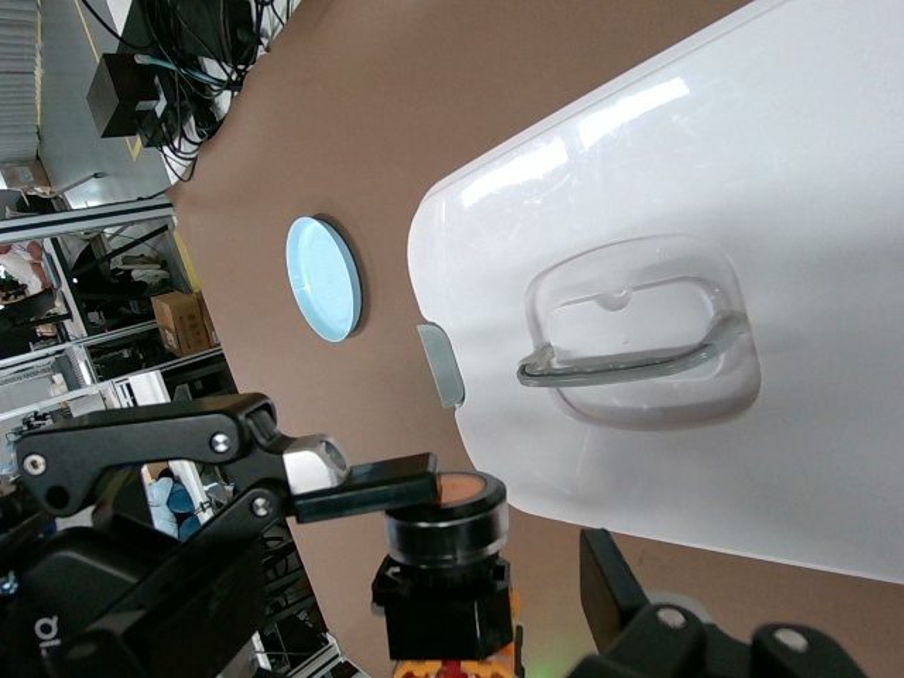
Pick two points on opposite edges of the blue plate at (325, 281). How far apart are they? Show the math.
Actual span ≈ 18.2 cm
Edges: (304, 218), (344, 337)
Span in the image = √((344 - 304)² + (337 - 218)²) = 126 px
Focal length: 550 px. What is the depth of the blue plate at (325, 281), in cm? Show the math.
Depth = focal length · actual span / span in the image = 550 · 18.2 / 126 = 79.4 cm
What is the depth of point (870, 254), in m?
0.197
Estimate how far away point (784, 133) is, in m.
0.204
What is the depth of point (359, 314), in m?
0.759
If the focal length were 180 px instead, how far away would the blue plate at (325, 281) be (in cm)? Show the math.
Depth = focal length · actual span / span in the image = 180 · 18.2 / 126 = 26.0 cm
